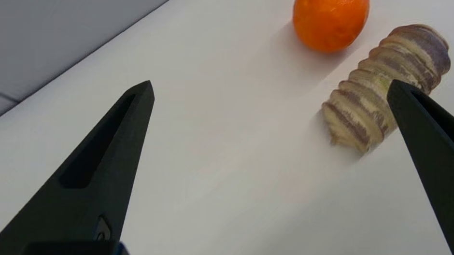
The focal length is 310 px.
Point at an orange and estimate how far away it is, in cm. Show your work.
Position in the image: (331, 3)
Edges: (295, 0), (365, 23)
Size in the image = √((365 − 295)² + (23 − 0)²) = 74 px
Actual size ≈ 7.1 cm
Distance = focal length × actual size / size in the image = 310 × 7.1 / 74 = 29.7 cm
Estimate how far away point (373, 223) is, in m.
0.286
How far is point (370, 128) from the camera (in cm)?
28.1
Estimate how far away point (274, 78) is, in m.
0.340
